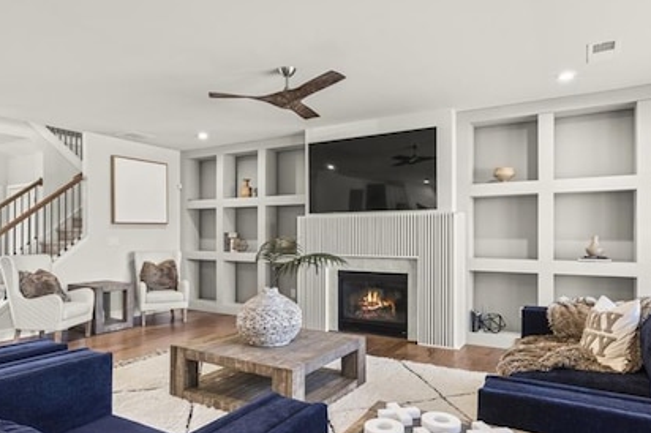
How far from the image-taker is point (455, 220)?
5057 millimetres

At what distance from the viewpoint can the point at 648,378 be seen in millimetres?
2414

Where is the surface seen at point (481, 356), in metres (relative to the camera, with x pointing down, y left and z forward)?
(1.42, -1.56, 4.66)

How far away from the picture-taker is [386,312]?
5558 mm

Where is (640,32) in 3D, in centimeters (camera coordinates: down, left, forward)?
(-125, -215, 335)

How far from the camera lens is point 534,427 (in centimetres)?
148

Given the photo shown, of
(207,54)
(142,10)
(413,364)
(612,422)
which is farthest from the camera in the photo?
(413,364)

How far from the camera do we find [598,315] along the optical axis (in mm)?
2824

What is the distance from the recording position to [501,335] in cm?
514

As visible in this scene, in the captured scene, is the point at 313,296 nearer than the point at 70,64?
No

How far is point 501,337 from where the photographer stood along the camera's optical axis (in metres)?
5.12

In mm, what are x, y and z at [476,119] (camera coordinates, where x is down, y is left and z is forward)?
(-1058, -1645, 5204)

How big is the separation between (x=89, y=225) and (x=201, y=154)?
214 centimetres

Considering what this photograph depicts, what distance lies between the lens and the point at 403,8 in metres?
2.91

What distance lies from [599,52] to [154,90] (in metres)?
3.81

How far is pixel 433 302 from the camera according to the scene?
5078mm

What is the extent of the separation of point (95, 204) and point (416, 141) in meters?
4.28

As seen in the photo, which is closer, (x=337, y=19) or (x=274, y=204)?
(x=337, y=19)

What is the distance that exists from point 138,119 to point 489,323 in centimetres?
478

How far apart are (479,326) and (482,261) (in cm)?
75

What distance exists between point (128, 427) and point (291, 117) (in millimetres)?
4093

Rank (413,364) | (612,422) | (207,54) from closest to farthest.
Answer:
(612,422)
(207,54)
(413,364)

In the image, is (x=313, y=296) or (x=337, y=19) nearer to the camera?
(x=337, y=19)
